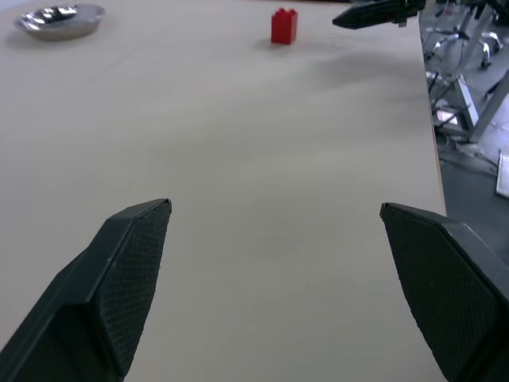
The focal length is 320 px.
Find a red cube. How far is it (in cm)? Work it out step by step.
Pixel: (284, 26)
Edge pixels: (271, 26), (297, 27)
Size in the image = √((297 - 271)² + (27 - 26)²) = 26 px
Real size ≈ 4.0 cm
Distance from the camera = focal length × real size / size in the image = 320 × 4.0 / 26 = 49.2 cm
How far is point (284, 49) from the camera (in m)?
0.47
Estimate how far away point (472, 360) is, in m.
0.06
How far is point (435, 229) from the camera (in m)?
0.07
